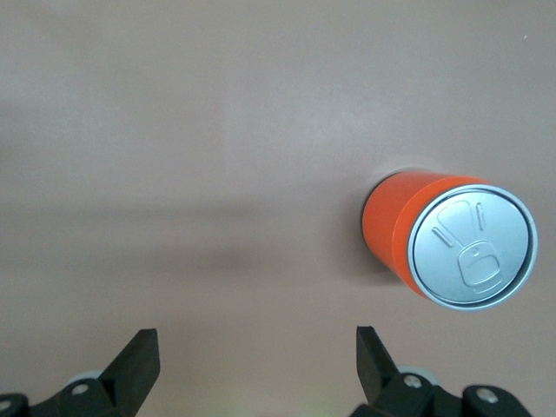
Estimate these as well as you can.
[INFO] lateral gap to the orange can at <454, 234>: right: 0.233 m
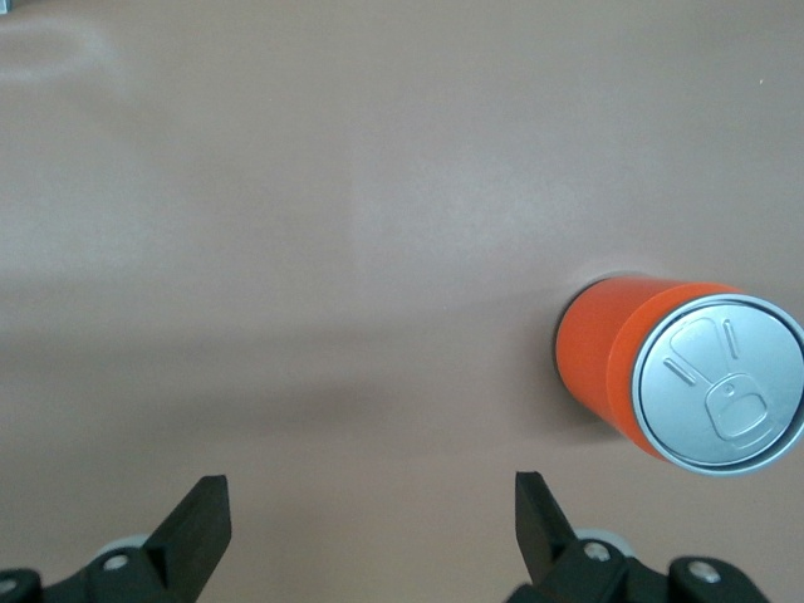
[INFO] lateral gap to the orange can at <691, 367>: right: 0.267 m
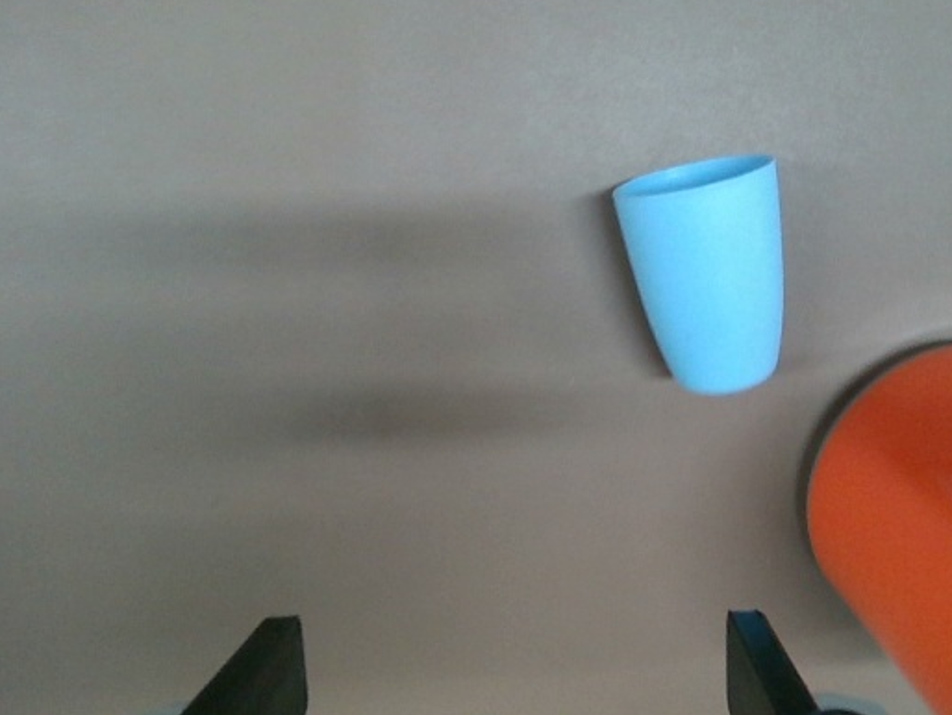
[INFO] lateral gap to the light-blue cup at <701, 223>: right: 0.072 m
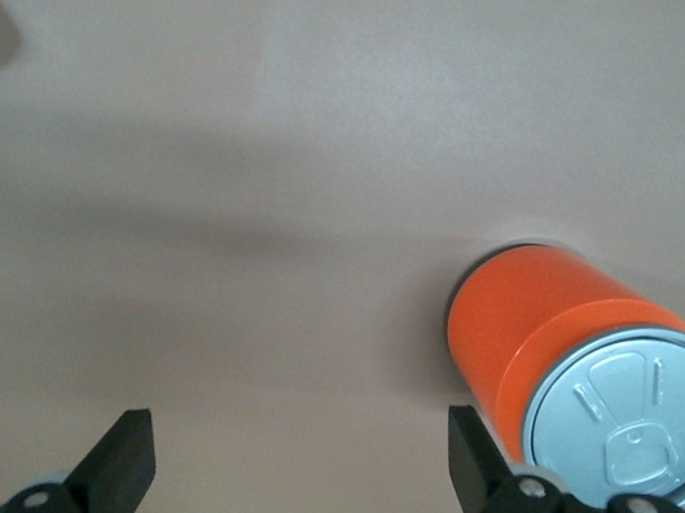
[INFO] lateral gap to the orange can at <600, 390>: right: 0.207 m
